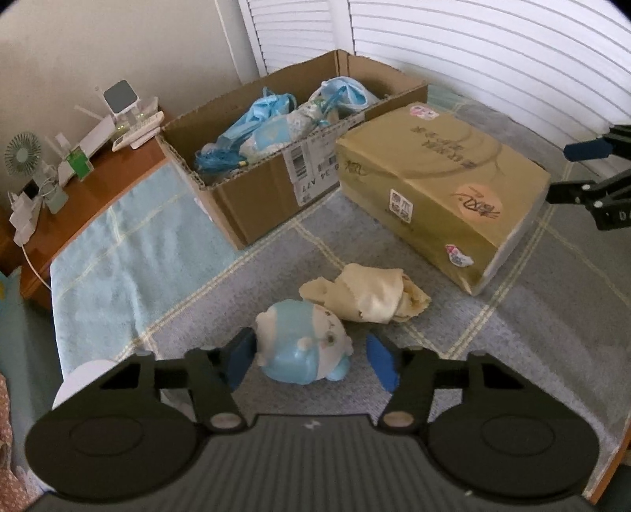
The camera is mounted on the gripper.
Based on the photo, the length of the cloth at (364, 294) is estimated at 0.083 m.
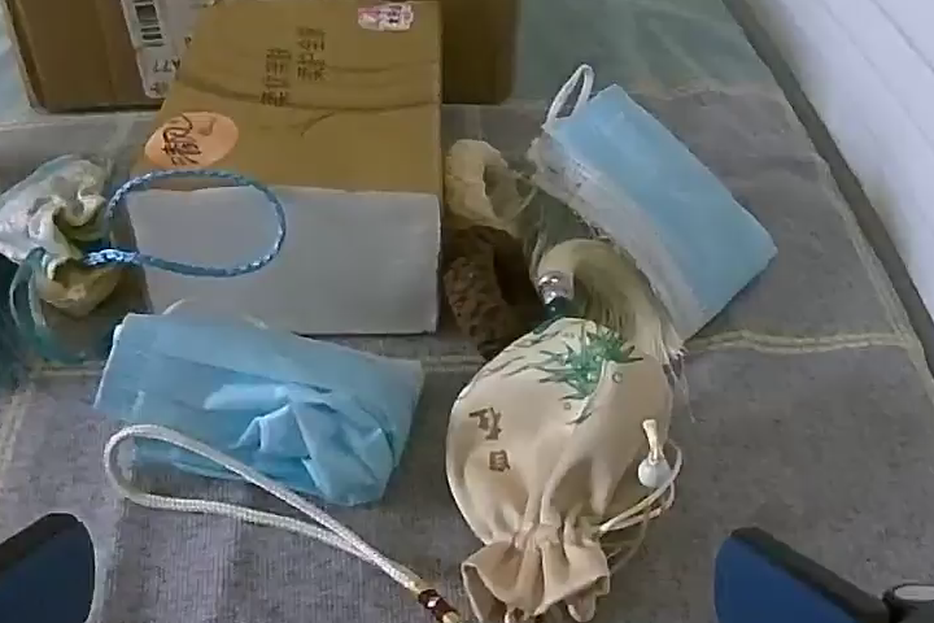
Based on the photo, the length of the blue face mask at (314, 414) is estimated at 0.086 m.
